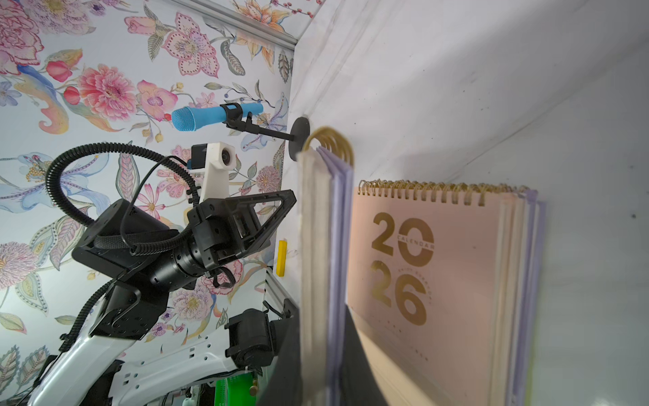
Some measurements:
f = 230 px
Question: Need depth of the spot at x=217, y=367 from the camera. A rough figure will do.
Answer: approx. 400 millimeters

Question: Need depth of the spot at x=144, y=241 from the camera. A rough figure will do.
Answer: approx. 237 millimeters

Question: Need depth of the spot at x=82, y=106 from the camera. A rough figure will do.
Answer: approx. 582 millimeters

